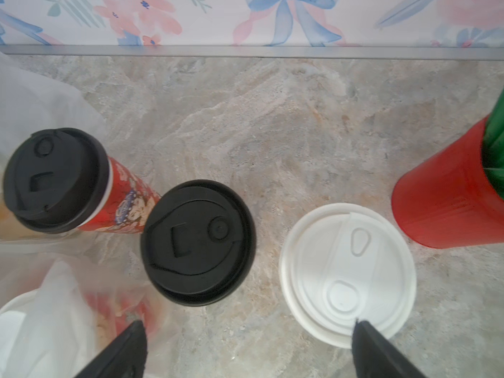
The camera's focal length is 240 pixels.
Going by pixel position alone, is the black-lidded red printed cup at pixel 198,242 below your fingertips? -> no
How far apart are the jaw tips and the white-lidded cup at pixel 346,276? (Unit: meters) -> 0.09
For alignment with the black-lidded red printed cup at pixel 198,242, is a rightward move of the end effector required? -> no
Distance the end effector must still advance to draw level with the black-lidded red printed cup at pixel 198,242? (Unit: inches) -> 3
